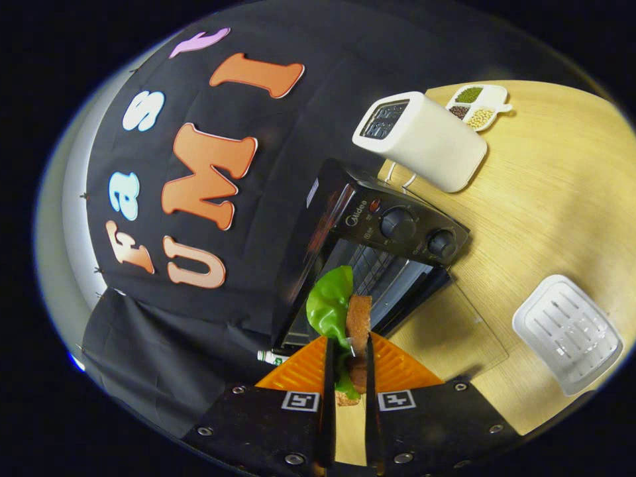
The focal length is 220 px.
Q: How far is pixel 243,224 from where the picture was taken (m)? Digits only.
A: 0.718
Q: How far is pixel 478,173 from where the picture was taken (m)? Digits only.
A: 0.257
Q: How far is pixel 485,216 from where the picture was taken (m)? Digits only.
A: 0.233
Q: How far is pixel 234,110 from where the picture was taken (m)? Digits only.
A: 0.492
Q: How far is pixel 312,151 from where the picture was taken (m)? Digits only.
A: 0.587
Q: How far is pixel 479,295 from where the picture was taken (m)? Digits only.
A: 0.207
